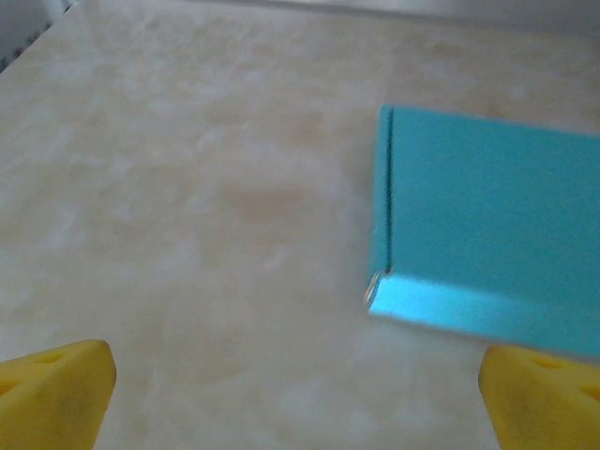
**How far is the spot at (94, 111) from me, looking through this camera in metres? A rough figure will do. Tell me briefly.**
Roughly 0.26 m.

**Which one is closer up, the spot at (277, 114) or the spot at (121, 192)? Tell me briefly.**
The spot at (121, 192) is closer to the camera.

**Could you check if the spot at (231, 112) is closer to the camera than 0.7 m? True or false?**
true

**Depth check: which is nearer the camera, the spot at (357, 223) or the spot at (422, 213)? Tell me briefly.**
It's the spot at (422, 213).

**Estimate how far the spot at (300, 381) lies from the spot at (357, 223) in the physical scene. Report lengths in metres. A rough figure will do. Tell me briefly.**
Best guess: 0.09 m.

